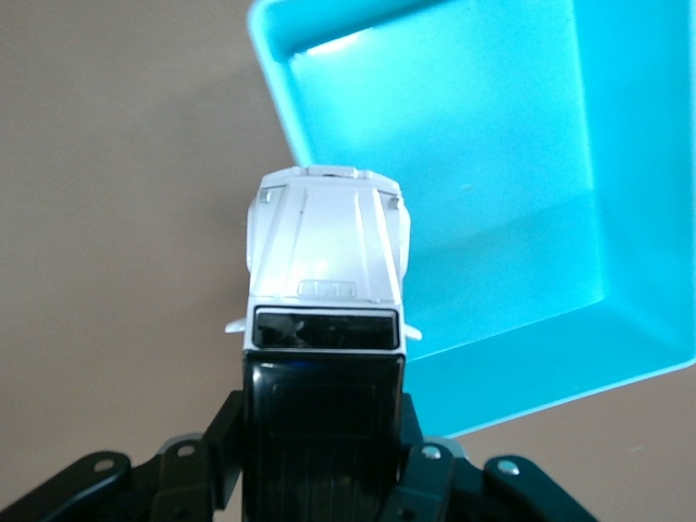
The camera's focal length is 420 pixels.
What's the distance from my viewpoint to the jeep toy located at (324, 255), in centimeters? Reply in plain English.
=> Around 12.7 cm.
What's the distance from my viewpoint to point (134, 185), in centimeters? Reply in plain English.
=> Around 34.3 cm.
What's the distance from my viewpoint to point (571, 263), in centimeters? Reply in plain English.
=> Around 39.0 cm.
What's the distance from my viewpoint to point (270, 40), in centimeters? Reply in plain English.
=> Around 25.5 cm.
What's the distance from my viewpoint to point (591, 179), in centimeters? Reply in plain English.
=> Around 36.3 cm.
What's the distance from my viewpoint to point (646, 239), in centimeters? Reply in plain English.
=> Around 32.5 cm.
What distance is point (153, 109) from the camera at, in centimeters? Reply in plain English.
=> Roughly 32.5 cm.
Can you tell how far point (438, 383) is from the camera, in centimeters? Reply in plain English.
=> About 37.6 cm.
